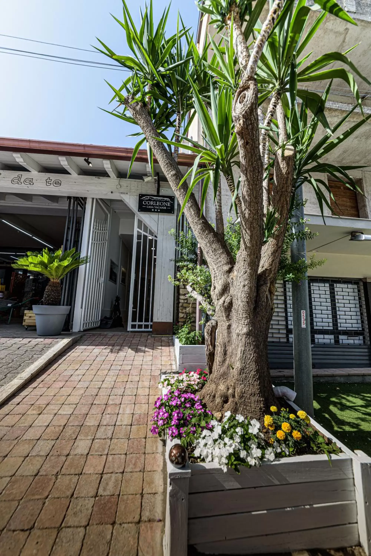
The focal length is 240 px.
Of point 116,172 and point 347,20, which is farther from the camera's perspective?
point 116,172

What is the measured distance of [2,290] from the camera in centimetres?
900

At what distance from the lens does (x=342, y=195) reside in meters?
5.89

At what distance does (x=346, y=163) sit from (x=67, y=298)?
725 cm

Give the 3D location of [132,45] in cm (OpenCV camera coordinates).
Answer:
(-54, -240, 246)

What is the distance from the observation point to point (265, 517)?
1362mm

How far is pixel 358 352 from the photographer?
5738 mm

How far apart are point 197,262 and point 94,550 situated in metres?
3.64

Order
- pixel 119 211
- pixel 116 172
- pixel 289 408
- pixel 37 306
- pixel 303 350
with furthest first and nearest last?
pixel 119 211 > pixel 116 172 > pixel 37 306 > pixel 303 350 > pixel 289 408

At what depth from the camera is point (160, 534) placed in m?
1.39

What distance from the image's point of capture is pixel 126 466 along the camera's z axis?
5.96ft

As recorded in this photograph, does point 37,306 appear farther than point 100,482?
Yes

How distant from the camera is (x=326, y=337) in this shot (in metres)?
5.85

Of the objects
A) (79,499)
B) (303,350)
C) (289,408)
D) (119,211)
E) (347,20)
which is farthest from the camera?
(119,211)

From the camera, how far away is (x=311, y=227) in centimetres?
432

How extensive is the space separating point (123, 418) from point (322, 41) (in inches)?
262

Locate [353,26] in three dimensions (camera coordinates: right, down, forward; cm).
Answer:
(291, -434, 412)

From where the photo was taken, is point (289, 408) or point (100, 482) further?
point (289, 408)

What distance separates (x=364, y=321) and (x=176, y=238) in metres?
5.27

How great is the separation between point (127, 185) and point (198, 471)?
5454 millimetres

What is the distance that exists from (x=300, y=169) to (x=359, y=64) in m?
4.53

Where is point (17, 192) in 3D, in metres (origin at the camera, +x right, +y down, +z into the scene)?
(-3.84, -1.96, 5.45)

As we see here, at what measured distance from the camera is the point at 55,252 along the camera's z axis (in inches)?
174
